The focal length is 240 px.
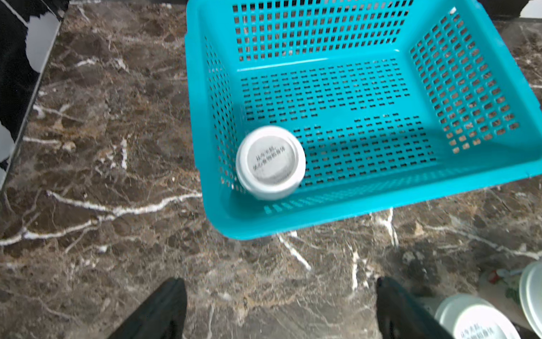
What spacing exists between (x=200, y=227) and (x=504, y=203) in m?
0.403

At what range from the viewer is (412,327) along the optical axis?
2.80 inches

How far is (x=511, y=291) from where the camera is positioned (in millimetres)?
244

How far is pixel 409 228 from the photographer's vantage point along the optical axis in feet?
0.999

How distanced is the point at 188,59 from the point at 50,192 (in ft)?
0.760

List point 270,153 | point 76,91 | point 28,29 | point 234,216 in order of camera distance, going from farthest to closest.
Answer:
point 28,29
point 76,91
point 270,153
point 234,216

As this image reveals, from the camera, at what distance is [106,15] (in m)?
0.375

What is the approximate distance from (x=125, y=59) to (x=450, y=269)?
0.515m

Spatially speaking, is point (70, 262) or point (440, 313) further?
point (70, 262)

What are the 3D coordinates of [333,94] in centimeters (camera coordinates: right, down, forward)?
(9.5, -10.6, 34.9)

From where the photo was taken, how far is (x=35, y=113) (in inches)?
12.91

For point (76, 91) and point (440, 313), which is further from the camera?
point (76, 91)

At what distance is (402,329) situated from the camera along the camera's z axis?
0.077 meters

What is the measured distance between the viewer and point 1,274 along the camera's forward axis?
0.279 m

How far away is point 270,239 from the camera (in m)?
0.297

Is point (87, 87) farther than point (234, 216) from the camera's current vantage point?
Yes

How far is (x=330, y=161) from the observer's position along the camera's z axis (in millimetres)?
322

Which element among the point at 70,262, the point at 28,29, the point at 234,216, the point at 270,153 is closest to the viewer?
the point at 234,216

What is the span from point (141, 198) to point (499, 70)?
0.442 meters

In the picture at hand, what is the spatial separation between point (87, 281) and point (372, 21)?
18.31 inches

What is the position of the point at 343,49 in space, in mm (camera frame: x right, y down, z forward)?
(112, -174, 354)

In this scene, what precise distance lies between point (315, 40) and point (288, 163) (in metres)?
0.196

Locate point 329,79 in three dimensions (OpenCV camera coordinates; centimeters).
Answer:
(9.0, -13.0, 35.6)
